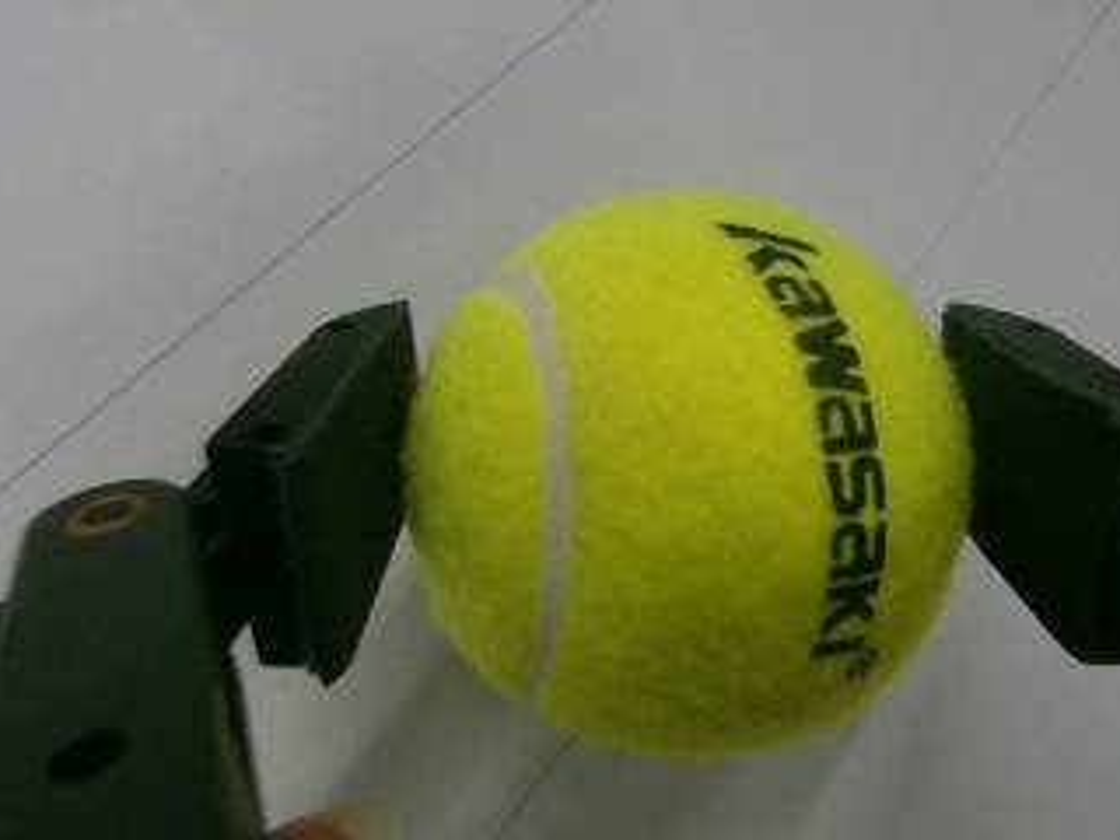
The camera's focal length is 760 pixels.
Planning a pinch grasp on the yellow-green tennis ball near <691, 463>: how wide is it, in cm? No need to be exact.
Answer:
Roughly 7 cm.
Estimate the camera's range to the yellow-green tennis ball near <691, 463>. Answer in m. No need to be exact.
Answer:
It's about 0.07 m away.
